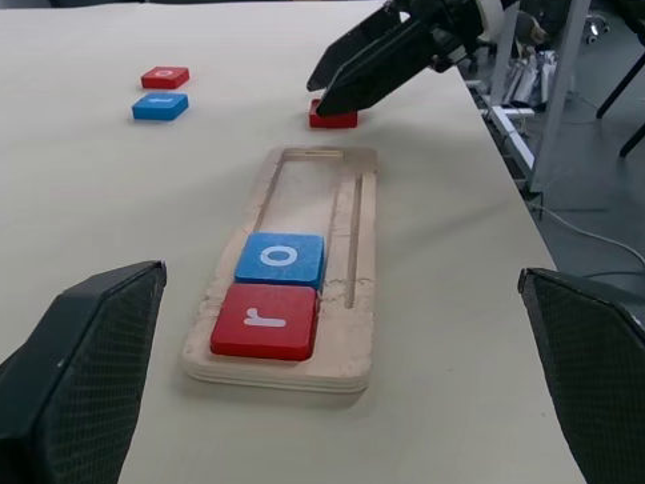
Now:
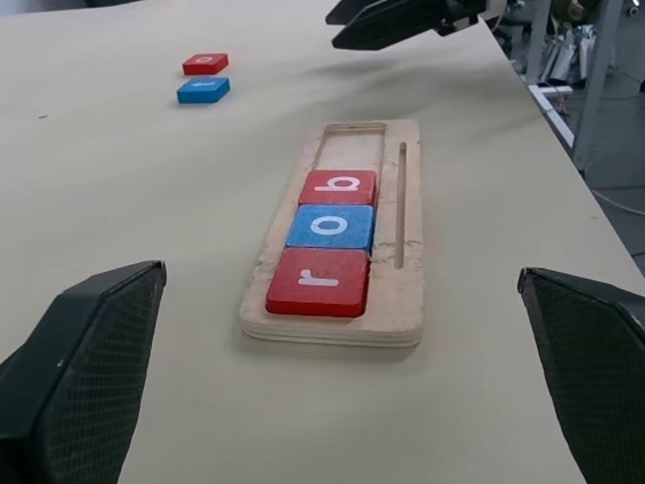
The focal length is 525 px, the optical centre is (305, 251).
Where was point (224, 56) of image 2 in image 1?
[185, 71]
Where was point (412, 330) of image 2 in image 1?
[359, 376]
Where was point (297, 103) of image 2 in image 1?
[258, 123]
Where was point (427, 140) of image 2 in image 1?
[385, 169]
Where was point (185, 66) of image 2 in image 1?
[144, 78]
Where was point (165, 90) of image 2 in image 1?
[121, 103]
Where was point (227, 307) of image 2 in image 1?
[170, 343]
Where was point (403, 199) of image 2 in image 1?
[357, 232]
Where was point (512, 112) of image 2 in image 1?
[470, 144]
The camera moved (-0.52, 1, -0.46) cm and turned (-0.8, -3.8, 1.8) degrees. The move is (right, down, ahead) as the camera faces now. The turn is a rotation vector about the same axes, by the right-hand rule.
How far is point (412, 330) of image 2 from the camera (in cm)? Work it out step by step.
Match in image 1: (359, 376)
Lens distortion: small
Without the rotation = (359, 376) rotated by (0.8, 3.8, -1.8) degrees = (398, 367)
Parallax in y = 367 − 330 = 37 px
Pixels from centre = 367 − 251 = 116 px
Depth = (focal length × move down − pixels from centre × move ahead) ÷ parallax = (525 × 1 − 116 × (-0.46)) ÷ 37 = (525 − (-53.36)) ÷ 37 = 578.36 ÷ 37 = 15.6 cm
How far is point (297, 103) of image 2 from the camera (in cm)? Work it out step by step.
Match in image 1: (258, 123)
Lens distortion: small
Without the rotation = (258, 123) rotated by (0.8, 3.8, -1.8) degrees = (289, 117)
Parallax in y = 117 − 103 = 14 px
Pixels from centre = 117 − 251 = -134 px
Depth = (focal length × move down − pixels from centre × move ahead) ÷ parallax = (525 × 1 − (-134) × (-0.46)) ÷ 14 = (525 − 61.64) ÷ 14 = 463.36 ÷ 14 = 33.1 cm
